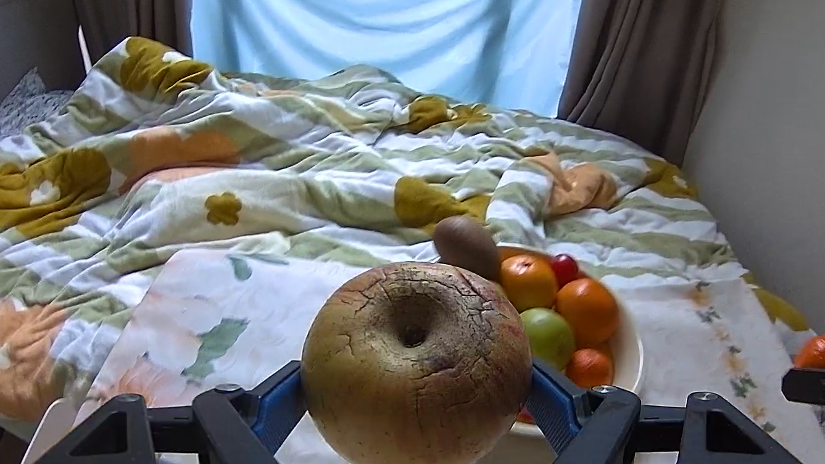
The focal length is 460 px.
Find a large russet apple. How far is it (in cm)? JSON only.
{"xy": [416, 369], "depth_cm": 11.6}
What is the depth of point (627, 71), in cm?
125.3
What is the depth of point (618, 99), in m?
1.315
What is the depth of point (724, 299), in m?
0.446
